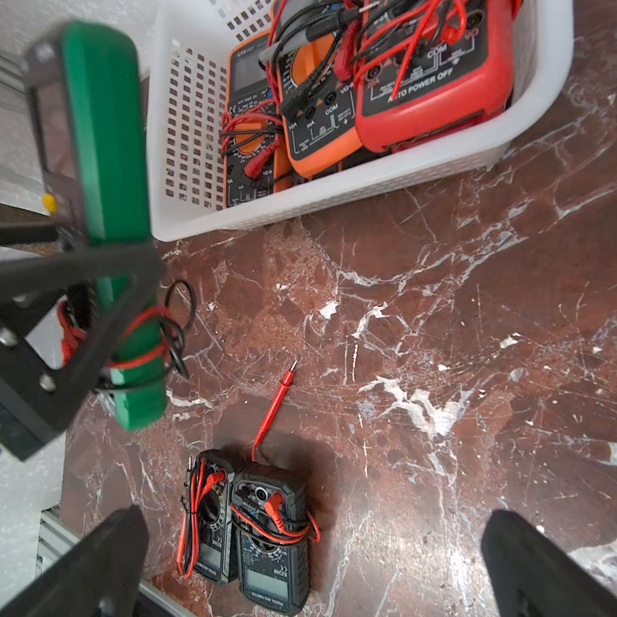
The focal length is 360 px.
**A cursor meant for the orange multimeter at (250, 94) was placed on the red-and-black multimeter at (457, 83) by mistake. Which direction, as seen in this photo, corrects it: left or right?**
Left.

**Would it be wrong to deny that the red-and-black multimeter at (457, 83) is to the left of the orange multimeter at (250, 94), from the camera's perspective?**
No.

